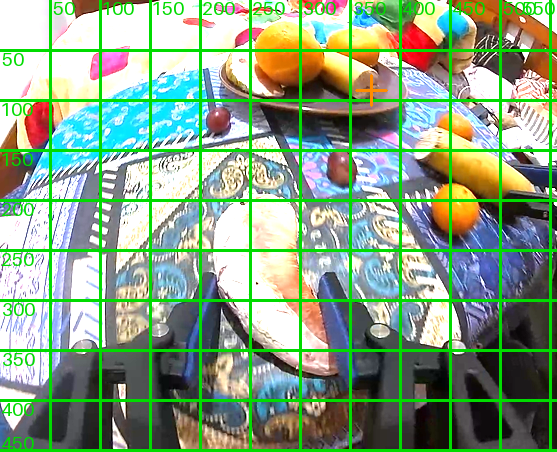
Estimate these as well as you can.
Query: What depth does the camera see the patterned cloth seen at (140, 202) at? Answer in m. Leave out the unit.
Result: 0.159
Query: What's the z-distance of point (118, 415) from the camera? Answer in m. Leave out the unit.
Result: 0.083
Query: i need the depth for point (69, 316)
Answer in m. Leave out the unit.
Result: 0.110
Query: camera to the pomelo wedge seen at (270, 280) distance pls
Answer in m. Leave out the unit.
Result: 0.106
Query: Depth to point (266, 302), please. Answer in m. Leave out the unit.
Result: 0.100
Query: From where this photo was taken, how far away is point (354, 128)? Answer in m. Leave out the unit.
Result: 0.210
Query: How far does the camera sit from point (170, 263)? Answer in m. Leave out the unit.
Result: 0.135
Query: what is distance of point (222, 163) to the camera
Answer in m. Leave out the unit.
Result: 0.180
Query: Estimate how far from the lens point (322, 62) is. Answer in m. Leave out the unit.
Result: 0.206
